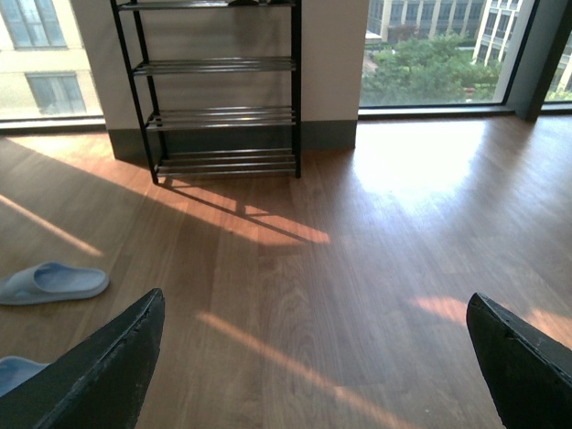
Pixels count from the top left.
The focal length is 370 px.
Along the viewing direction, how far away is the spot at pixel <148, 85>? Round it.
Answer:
1.24 meters or so.
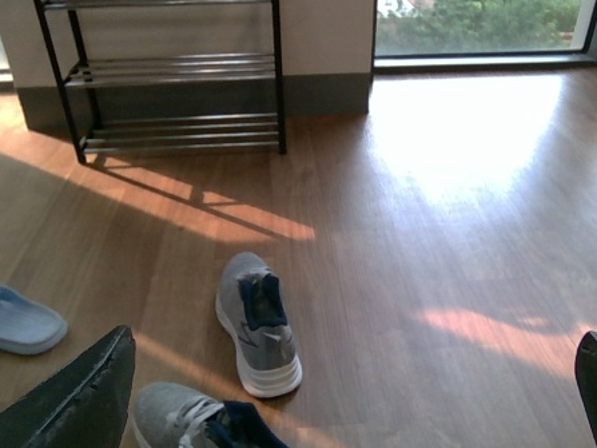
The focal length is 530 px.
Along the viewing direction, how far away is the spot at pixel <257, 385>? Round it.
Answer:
0.69 meters or so.
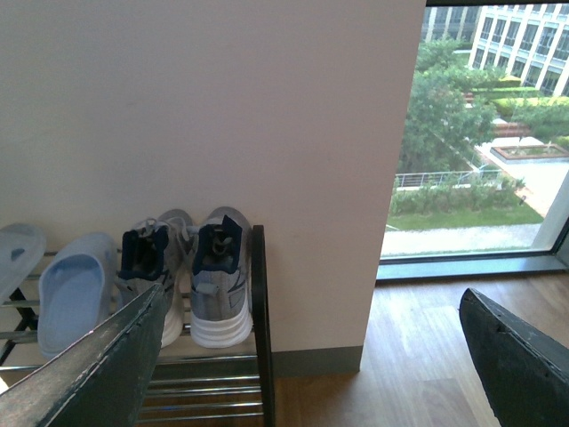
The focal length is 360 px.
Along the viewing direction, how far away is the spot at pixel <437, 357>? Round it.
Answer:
1.02 meters or so.
